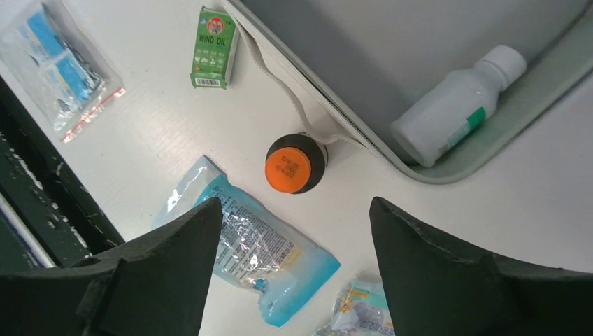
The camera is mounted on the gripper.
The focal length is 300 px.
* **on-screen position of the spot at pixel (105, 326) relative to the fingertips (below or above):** Below.
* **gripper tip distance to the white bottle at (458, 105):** 148 millimetres.
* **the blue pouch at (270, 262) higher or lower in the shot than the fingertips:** Lower.
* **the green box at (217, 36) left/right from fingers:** 69 millimetres to the left.
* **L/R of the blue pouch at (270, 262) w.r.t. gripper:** Left.
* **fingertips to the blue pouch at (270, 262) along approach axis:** 30 millimetres.
